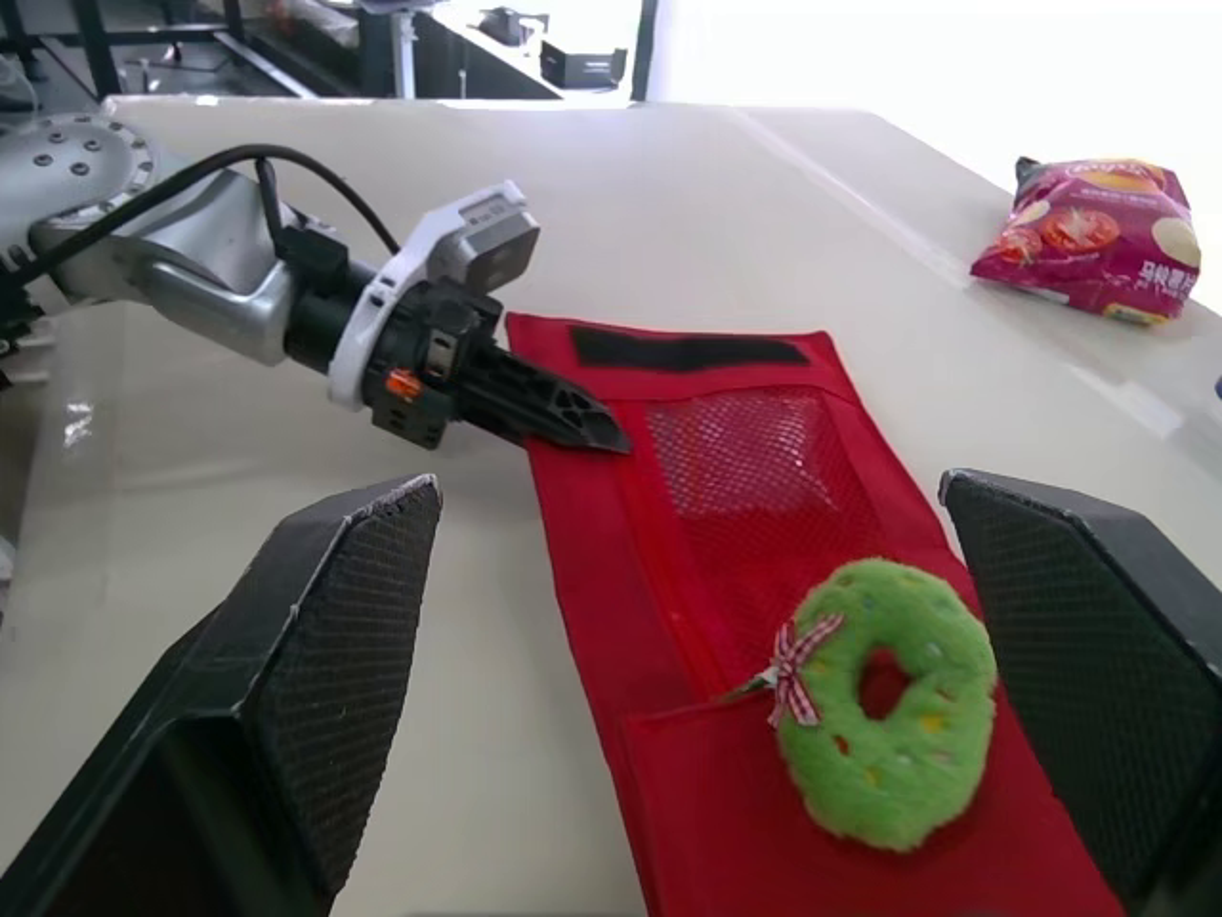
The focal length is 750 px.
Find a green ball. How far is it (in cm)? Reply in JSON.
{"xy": [881, 782], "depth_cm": 18.7}
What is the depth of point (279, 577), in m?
0.07
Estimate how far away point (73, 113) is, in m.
0.30
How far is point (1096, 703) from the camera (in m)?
0.07
